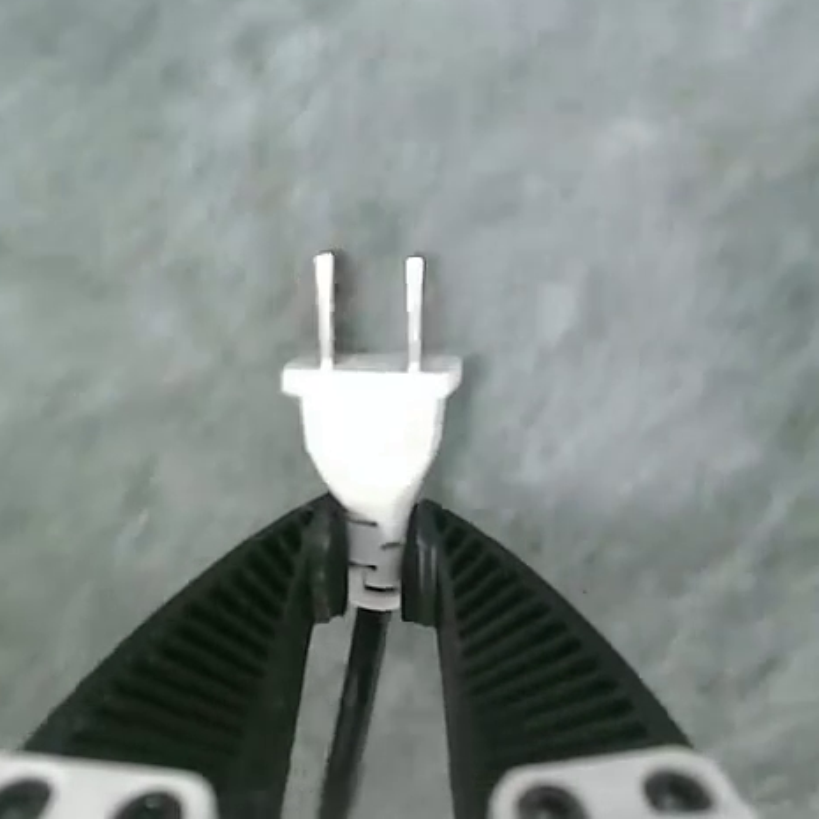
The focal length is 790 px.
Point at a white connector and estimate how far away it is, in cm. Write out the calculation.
Pixel: (372, 409)
Opposite edges: (302, 408), (438, 445)
Size in pixels = sqrt((438 - 302)**2 + (445 - 408)**2) = 141 px
True size ~ 2.0 cm
Distance = focal length * true size / size in pixels = 790 * 2.0 / 141 = 11.2 cm
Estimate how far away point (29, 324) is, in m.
0.120
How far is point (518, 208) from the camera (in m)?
0.115
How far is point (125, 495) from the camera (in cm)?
13.3
